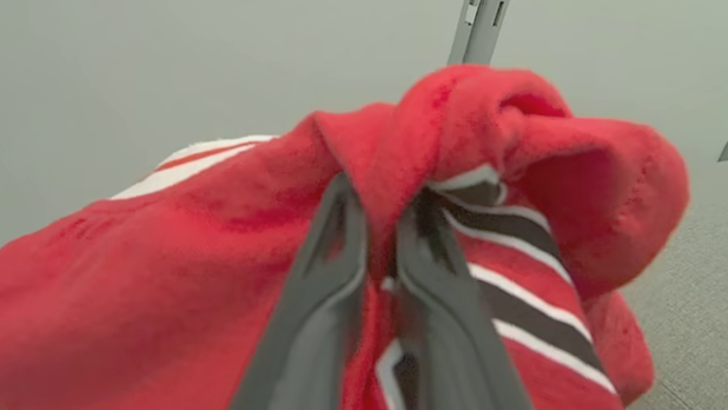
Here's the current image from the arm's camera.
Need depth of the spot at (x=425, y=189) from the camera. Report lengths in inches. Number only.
3.9
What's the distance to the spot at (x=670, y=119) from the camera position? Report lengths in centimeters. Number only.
119.7
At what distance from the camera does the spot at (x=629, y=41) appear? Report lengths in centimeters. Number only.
97.6
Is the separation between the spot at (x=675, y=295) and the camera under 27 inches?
Yes
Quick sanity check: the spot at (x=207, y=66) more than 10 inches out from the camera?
Yes
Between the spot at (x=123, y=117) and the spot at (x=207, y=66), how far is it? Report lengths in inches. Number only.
3.9
